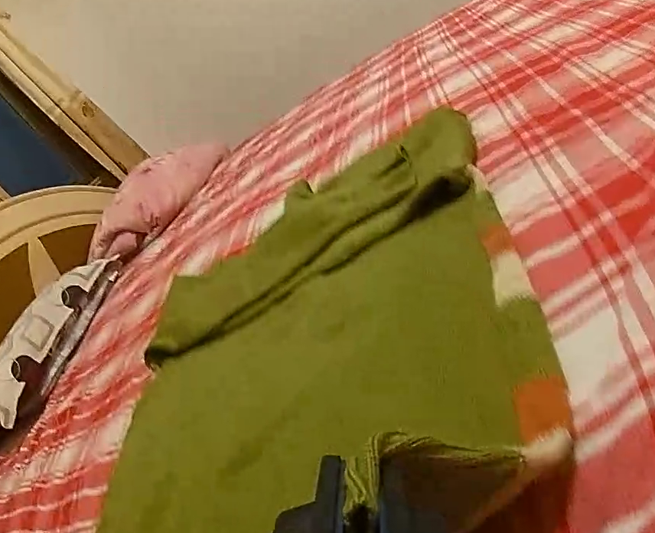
[INFO] pixel (388, 22) z distance from camera (metres): 2.0
[INFO] sensor-to-pixel (291, 117) distance (metres): 1.3
[INFO] which farther pixel (34, 105) or pixel (612, 498): pixel (34, 105)
[INFO] pixel (412, 258) distance to camera (metres): 0.3
